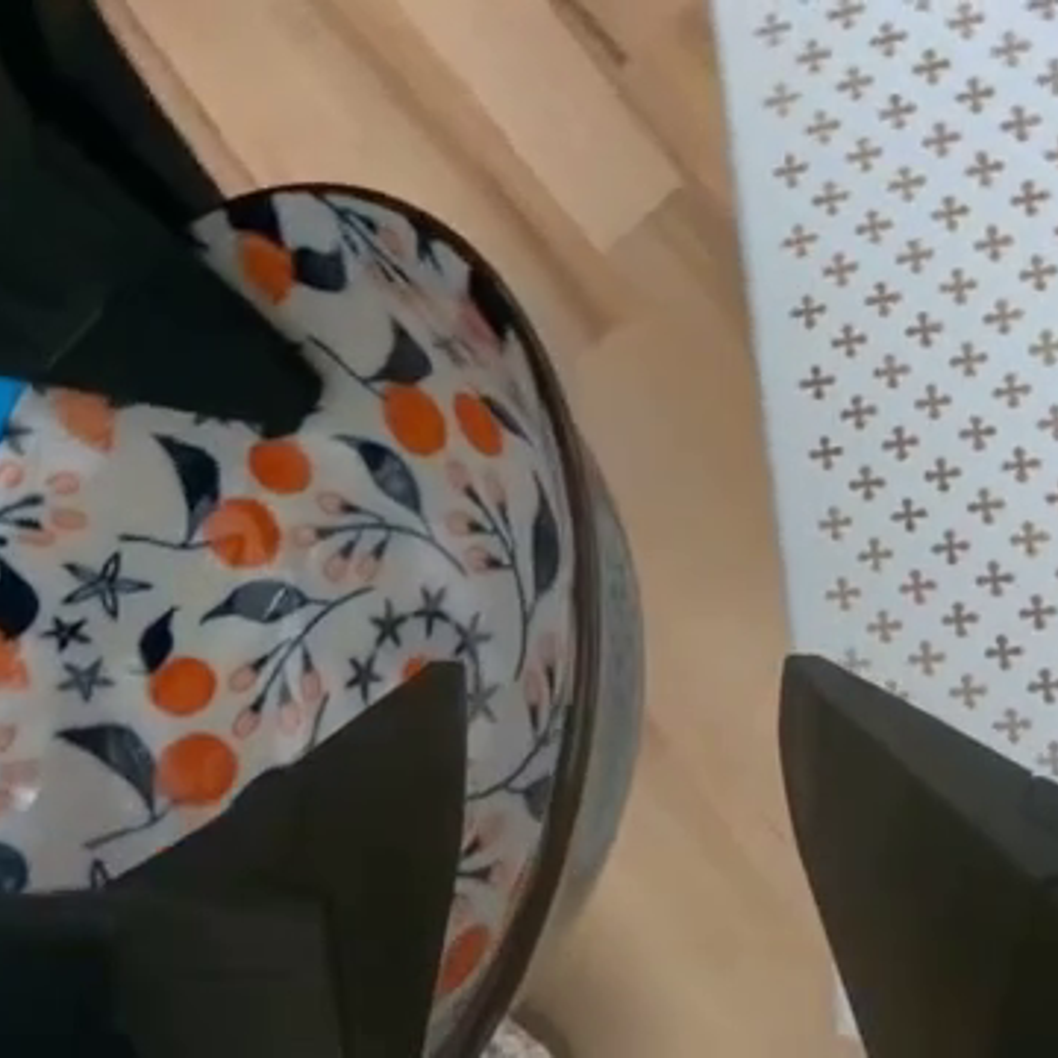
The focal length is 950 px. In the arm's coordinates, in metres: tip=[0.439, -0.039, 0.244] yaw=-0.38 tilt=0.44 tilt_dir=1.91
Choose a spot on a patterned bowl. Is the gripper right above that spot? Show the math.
Patterned bowl: at (213, 577)
Where the gripper would land: (769, 563)
Error right in the picture ~ -0.074 m
Error up in the picture ~ 0.009 m
Picture right, in the arm's axes = (cos(yaw), sin(yaw)) = (cos(-0.38), sin(-0.38)) = (0.929, -0.371)
Picture up, in the arm's axes = (-sin(yaw), cos(yaw)) = (0.371, 0.929)
Move = error right * picture right + error up * picture up = -0.074 * (0.929, -0.371) + 0.009 * (0.371, 0.929) = (-0.065, 0.036) m
New position = tip + move = (0.439, -0.039) + (-0.065, 0.036) = (0.374, -0.003) m
Distance to move = sqrt((-0.065)**2 + 0.036**2) = 0.074 m
Lined up (within 0.02 m)? 0.074 >= 0.02, so no
